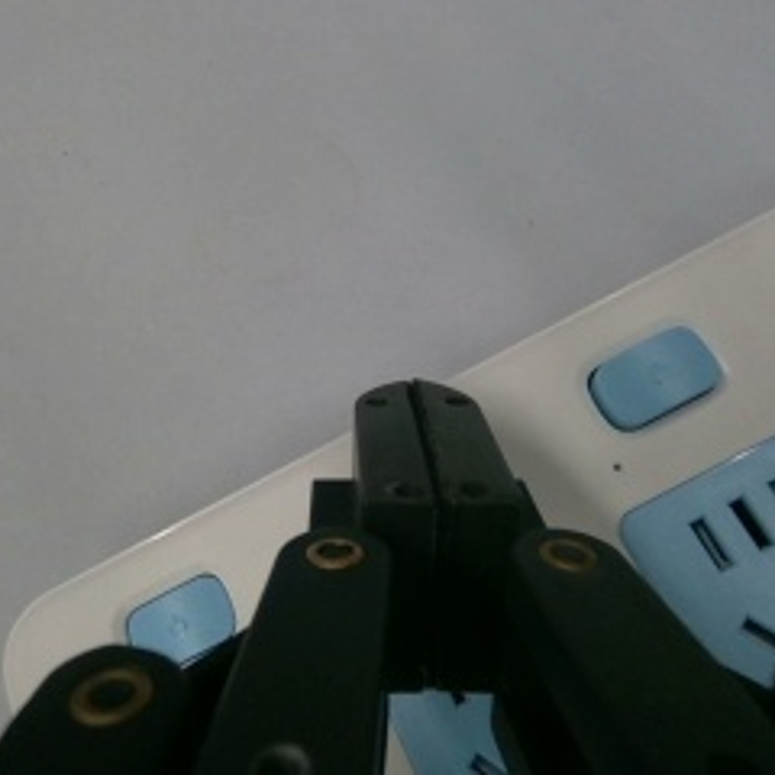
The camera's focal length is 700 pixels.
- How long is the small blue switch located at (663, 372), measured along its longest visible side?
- 2 cm
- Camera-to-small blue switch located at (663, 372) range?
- 11 cm
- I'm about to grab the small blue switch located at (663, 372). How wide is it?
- 1 cm
